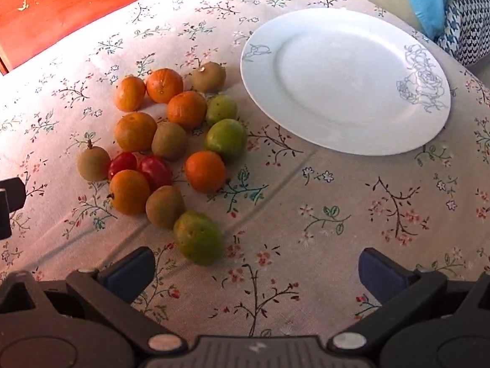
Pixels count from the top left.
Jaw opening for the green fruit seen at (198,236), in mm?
About 35 millimeters.
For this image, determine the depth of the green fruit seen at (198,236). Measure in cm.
The green fruit seen at (198,236) sits about 18.0 centimeters away.
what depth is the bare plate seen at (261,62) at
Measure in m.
0.279 meters, roughly.
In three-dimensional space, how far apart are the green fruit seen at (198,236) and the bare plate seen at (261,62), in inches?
7.0 inches
